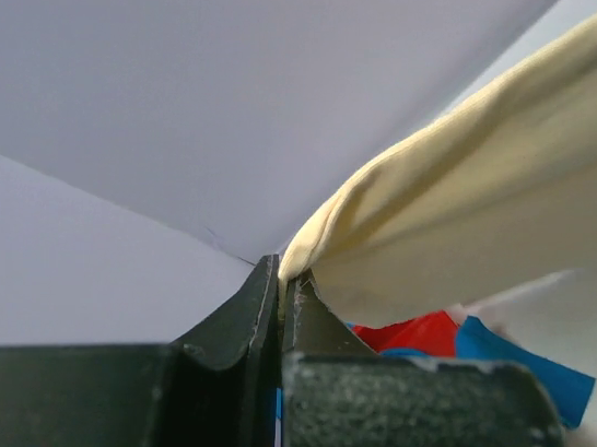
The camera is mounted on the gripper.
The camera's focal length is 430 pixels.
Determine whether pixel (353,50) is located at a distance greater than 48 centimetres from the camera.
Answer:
yep
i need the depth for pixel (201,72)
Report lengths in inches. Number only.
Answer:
24.5
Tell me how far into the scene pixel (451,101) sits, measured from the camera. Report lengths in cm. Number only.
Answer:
79.5
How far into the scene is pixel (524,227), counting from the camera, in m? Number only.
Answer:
0.198
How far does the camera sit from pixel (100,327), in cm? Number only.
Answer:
54.3
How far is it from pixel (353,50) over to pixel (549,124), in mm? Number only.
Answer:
567
